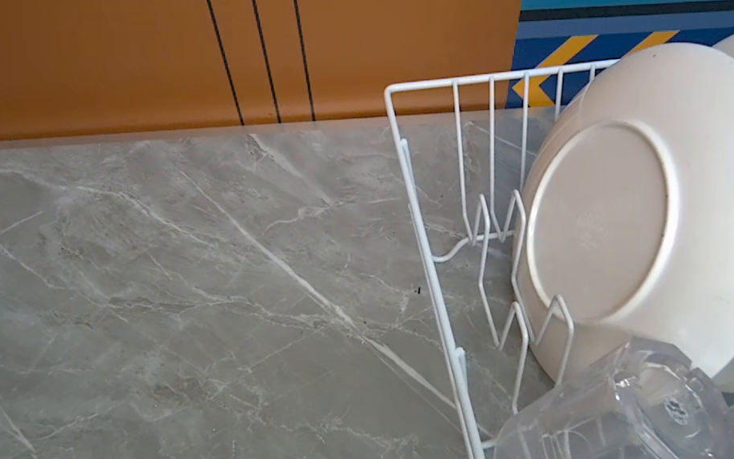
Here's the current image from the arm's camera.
Operator: The point at column 102, row 426 and the point at column 138, row 148: which one is nearer to the camera?
Robot: The point at column 102, row 426
Operator: The point at column 225, row 78 and the point at column 301, row 332: which one is nearer to the camera?
Robot: The point at column 301, row 332
Operator: The point at column 77, row 271 and the point at column 700, row 76: which one is nearer to the camera?
Robot: The point at column 700, row 76
